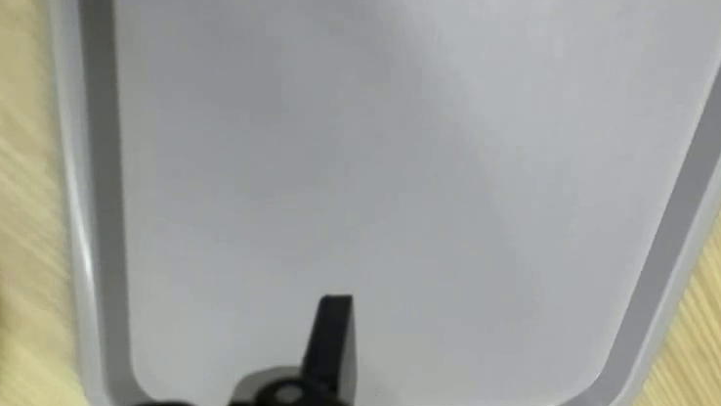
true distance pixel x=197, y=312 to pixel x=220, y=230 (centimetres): 4.9
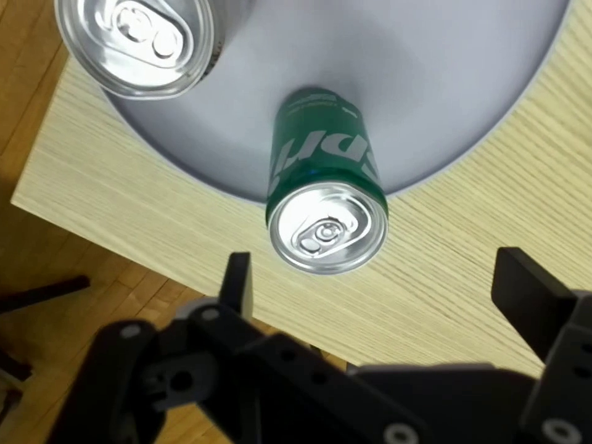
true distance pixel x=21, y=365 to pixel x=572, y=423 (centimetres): 192.3
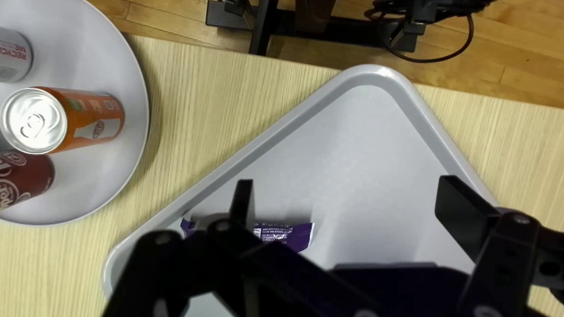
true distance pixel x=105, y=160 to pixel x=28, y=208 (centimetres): 10.6
